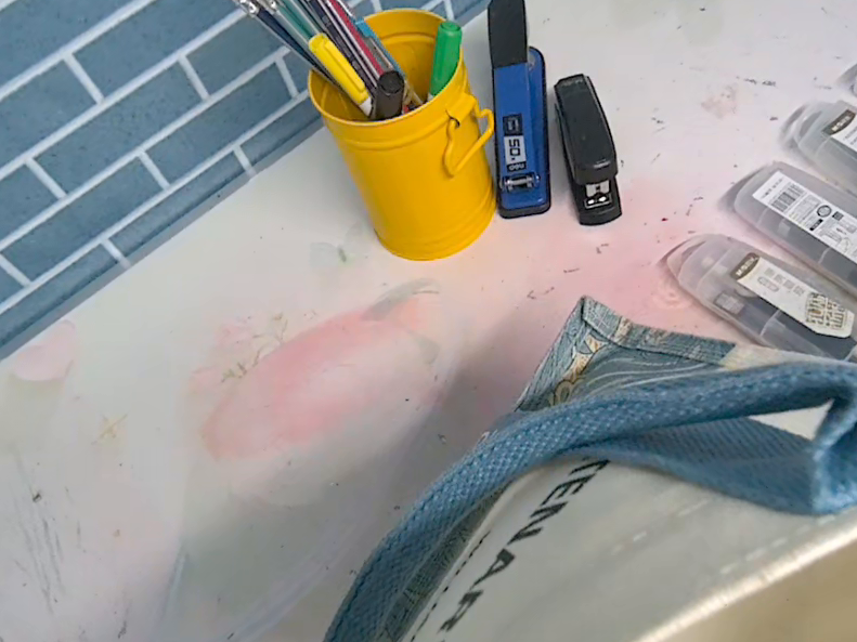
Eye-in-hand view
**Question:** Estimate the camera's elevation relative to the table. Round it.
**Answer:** 40 cm

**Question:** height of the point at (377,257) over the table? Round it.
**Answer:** 0 cm

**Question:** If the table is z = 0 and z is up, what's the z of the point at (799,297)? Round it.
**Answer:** 2 cm

